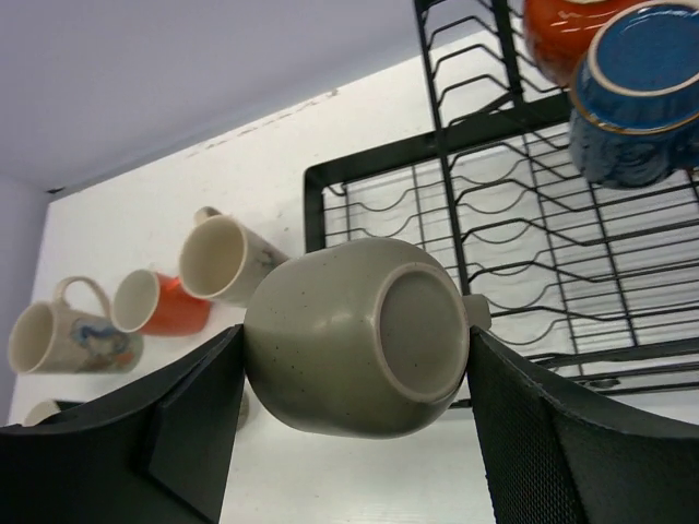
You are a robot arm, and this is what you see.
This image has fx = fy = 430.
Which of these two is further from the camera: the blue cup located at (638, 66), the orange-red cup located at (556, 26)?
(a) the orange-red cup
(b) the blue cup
a
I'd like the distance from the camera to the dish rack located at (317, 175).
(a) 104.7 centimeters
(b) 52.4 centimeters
b
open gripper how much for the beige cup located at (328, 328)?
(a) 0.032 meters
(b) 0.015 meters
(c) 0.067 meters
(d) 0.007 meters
c
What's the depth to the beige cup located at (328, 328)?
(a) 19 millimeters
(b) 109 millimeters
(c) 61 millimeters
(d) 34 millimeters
b
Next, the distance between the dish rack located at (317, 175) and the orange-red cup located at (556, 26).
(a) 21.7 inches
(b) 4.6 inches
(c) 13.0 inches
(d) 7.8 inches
c
